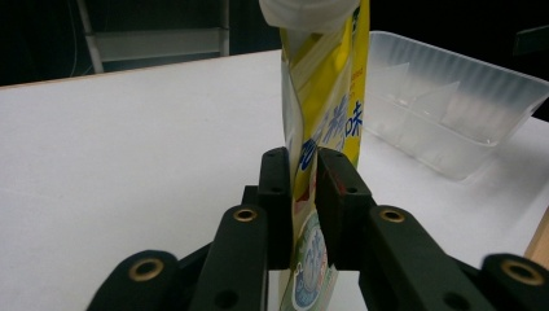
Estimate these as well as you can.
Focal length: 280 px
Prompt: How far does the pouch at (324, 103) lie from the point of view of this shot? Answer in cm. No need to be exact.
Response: 9 cm

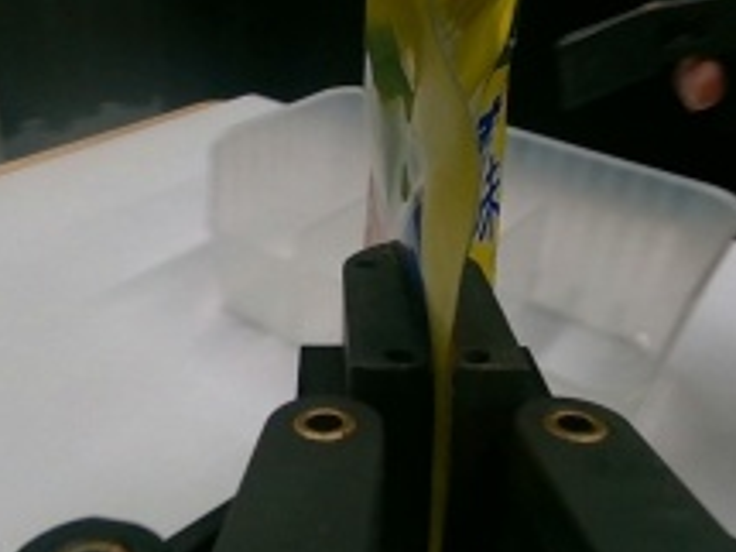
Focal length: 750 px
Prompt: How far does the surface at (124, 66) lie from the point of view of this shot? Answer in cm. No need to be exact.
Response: 191 cm

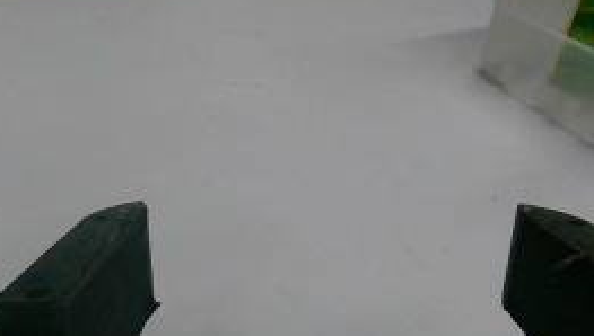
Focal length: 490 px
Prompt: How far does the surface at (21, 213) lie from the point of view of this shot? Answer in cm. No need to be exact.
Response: 21 cm

